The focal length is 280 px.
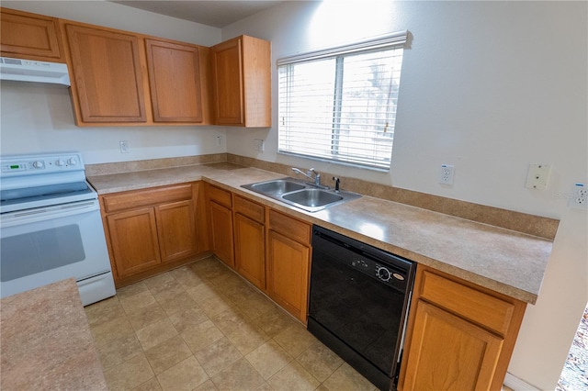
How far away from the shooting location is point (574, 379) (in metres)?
1.61

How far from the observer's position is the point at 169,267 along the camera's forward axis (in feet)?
8.91

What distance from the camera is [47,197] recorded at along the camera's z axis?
1.93 meters

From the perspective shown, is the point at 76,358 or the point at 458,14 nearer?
the point at 76,358

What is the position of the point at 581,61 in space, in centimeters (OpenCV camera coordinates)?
(124, -58, 120)

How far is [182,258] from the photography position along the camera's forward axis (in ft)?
8.99

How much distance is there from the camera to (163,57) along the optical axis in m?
2.50

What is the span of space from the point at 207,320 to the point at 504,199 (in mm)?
2073

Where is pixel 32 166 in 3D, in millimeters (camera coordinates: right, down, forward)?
(-1951, -216, 2068)

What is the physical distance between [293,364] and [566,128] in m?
1.89

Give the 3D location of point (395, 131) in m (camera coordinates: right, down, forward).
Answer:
(0.67, -0.42, 1.83)

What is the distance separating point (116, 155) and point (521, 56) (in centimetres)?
313

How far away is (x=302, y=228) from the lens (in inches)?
69.7

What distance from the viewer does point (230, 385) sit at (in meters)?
1.57

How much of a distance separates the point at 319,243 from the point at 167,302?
56.6 inches

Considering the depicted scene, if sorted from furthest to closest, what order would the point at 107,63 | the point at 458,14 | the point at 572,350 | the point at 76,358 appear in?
1. the point at 107,63
2. the point at 572,350
3. the point at 458,14
4. the point at 76,358

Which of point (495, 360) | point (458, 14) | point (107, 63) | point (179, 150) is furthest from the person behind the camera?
point (179, 150)

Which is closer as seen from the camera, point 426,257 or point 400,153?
point 426,257

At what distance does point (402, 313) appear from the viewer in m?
1.33

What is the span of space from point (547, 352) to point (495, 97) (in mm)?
1371

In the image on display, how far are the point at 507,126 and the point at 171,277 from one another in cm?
278

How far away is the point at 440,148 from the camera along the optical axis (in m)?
1.66

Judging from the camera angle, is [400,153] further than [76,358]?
Yes
